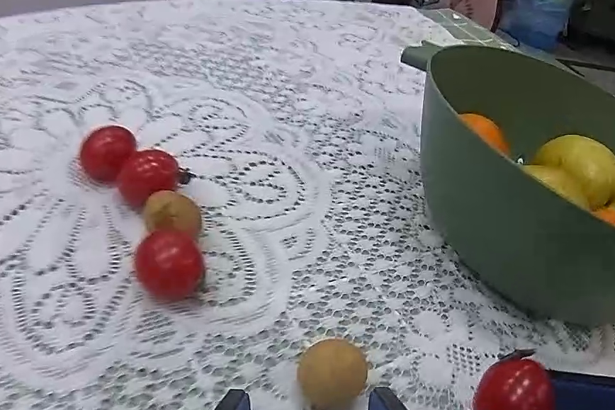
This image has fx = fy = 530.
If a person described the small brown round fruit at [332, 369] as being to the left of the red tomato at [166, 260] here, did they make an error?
Yes
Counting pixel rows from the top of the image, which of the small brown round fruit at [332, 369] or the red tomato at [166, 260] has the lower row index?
The red tomato
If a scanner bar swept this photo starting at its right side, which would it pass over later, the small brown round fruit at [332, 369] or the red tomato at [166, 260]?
The red tomato
